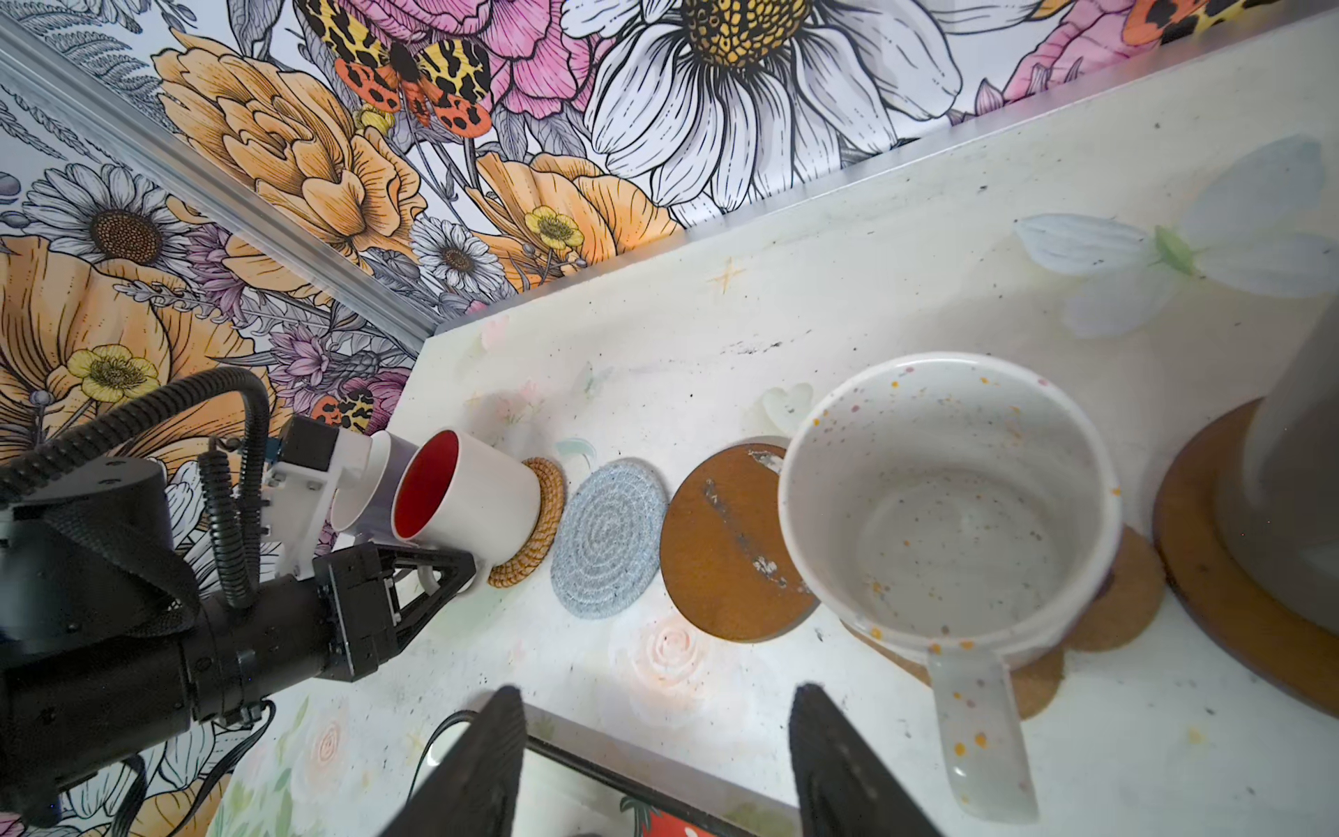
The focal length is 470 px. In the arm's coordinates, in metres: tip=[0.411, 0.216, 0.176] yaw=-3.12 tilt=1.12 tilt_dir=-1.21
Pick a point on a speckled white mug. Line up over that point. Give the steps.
Speckled white mug: at (950, 495)
Spot straight below the gripper: (860, 730)
Error right in the image ≈ 0.063 m
Error up in the image ≈ 0.087 m
Image right, in the arm's axes = (cos(yaw), sin(yaw)) = (cos(-3.12), sin(-3.12)) = (-1.000, -0.022)
Image up, in the arm's axes = (-sin(yaw), cos(yaw)) = (0.022, -1.000)
Move = error right × image right + error up × image up = 0.063 × (-1.000, -0.022) + 0.087 × (0.022, -1.000) = (-0.061, -0.088) m
Goal = tip + move = (0.411, 0.216) + (-0.061, -0.088) = (0.350, 0.128) m
Distance to move = √((-0.061)² + (-0.088)²) = 0.107 m
Already lined up (within 0.02 m)? 0.107 ≥ 0.02, so no
